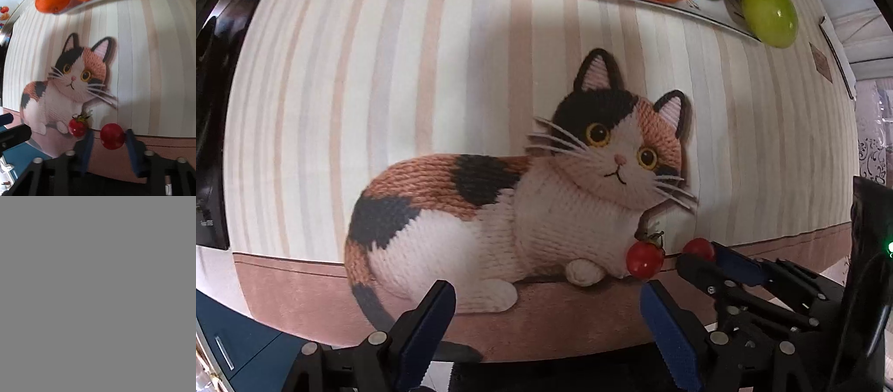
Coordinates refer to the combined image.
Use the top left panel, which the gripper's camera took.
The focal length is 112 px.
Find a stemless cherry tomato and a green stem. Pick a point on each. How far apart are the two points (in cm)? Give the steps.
Stemless cherry tomato: at (112, 138), depth: about 11.5 cm
Green stem: at (81, 118), depth: about 14.8 cm
Difference in the image plane: about 4.5 cm
Depth difference = 14.8 - 11.5 = 3.3 cm
Straight-line distance = sqrt(difference in the image plane^2 + depth difference^2) = sqrt(4.5^2 + 3.3^2) = 5.6 cm
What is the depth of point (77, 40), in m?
0.15
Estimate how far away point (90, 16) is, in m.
0.14
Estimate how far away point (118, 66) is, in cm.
13.1
